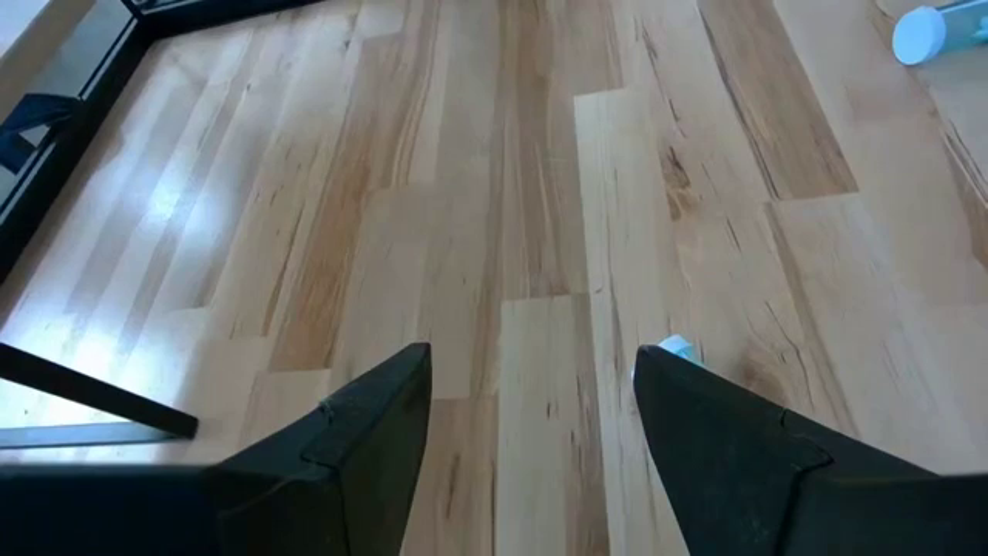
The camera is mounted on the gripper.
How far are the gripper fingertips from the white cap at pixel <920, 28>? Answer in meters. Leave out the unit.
0.296
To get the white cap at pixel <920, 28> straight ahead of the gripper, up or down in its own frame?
up
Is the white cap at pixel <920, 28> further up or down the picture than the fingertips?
up
